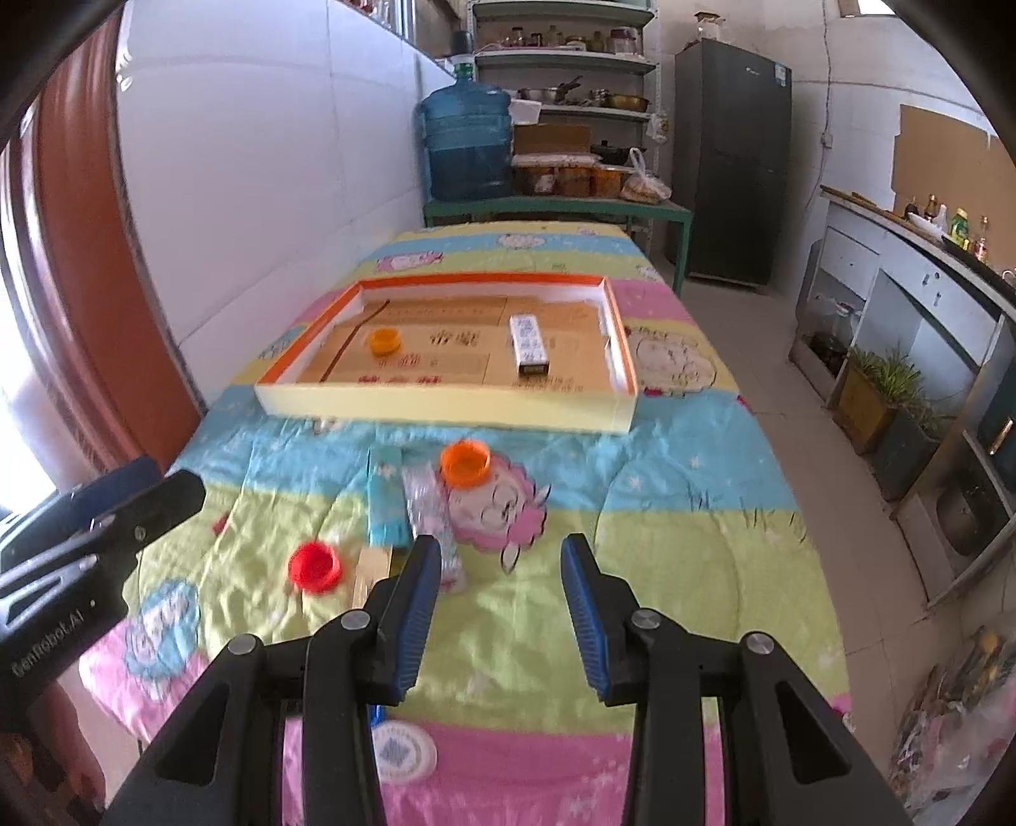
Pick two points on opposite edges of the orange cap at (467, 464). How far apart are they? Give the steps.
Real size ≈ 3.1 cm
Opposite edges: (440, 464), (489, 464)
Size in pixels = 489 - 440 = 49 px
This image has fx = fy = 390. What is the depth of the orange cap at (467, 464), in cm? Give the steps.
Depth = focal length · real size / size in pixels = 390 · 3.1 / 49 = 24.7 cm
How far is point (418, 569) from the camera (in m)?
0.101
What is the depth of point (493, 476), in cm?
24.2
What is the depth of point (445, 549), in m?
0.186
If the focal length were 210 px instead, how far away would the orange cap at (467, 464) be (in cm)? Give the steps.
Depth = focal length · real size / size in pixels = 210 · 3.1 / 49 = 13.3 cm
